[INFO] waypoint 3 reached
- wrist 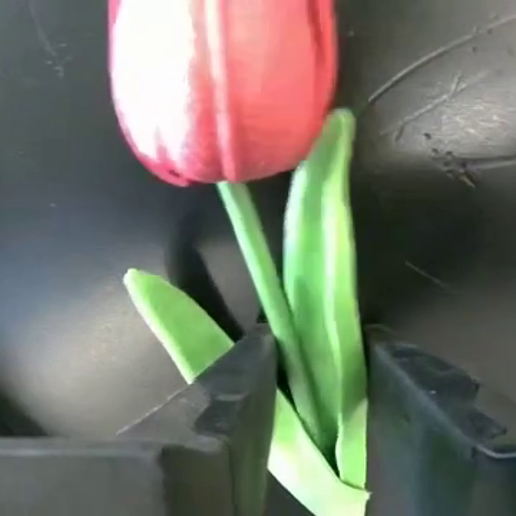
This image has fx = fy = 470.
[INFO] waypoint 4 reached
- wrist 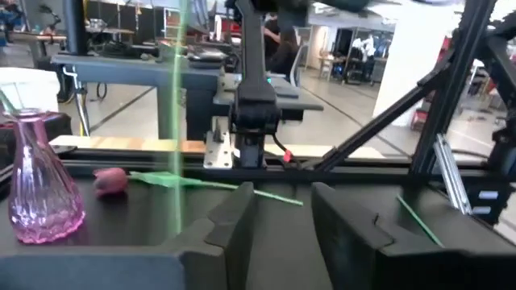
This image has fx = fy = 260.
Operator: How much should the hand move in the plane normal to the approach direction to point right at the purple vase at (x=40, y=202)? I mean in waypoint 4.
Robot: left 247 mm, down 95 mm
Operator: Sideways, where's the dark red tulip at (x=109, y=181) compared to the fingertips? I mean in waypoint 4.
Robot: left 228 mm
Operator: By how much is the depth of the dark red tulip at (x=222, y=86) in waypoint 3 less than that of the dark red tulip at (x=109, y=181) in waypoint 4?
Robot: 308 mm
